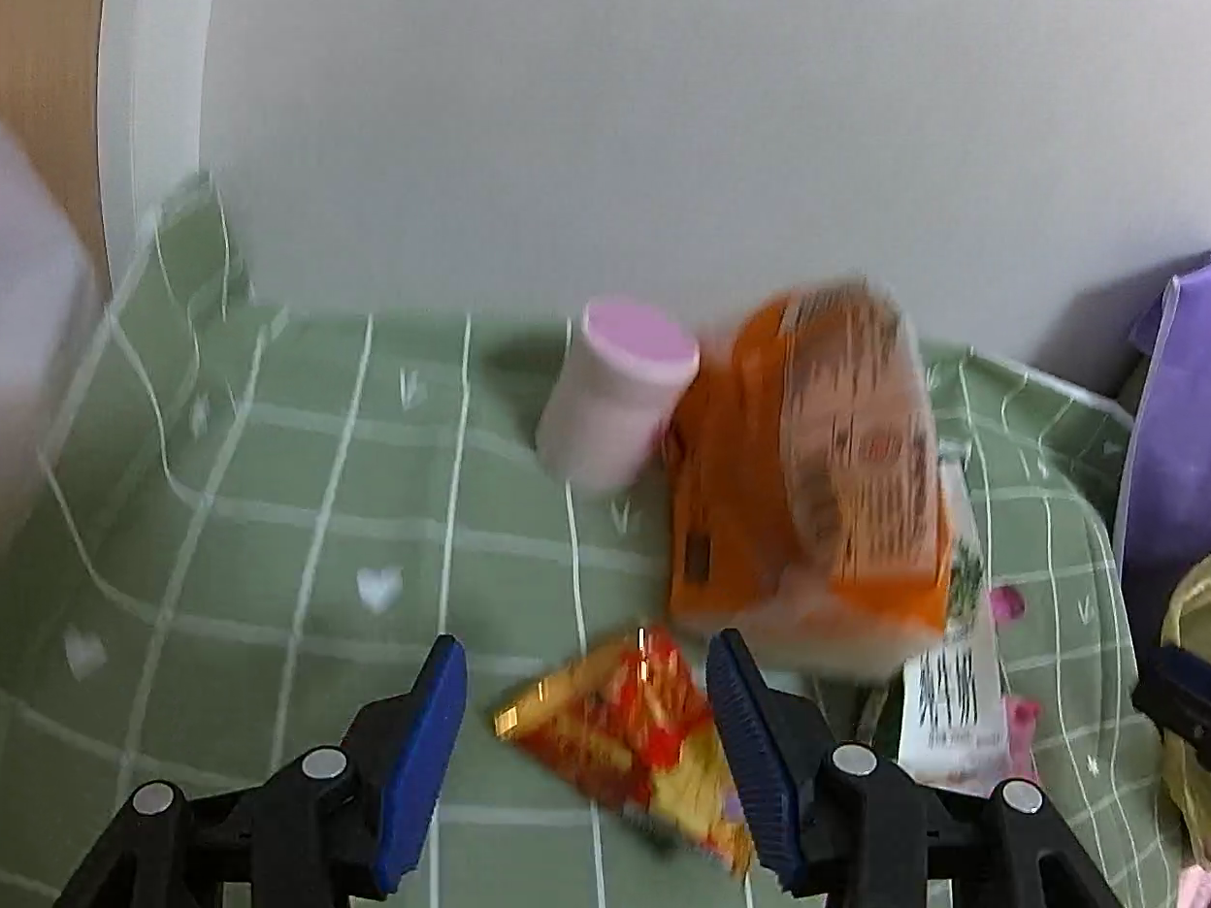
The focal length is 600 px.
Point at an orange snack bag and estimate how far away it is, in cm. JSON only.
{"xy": [822, 487], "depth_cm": 17.1}
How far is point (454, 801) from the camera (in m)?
0.148
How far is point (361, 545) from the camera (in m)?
0.195
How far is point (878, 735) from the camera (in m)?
0.179
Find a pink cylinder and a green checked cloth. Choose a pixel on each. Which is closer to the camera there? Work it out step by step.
Pink cylinder: at (617, 391), depth ~ 21.7 cm
Green checked cloth: at (250, 566), depth ~ 17.6 cm
Compare the depths: 17.6 < 21.7
Closer: green checked cloth
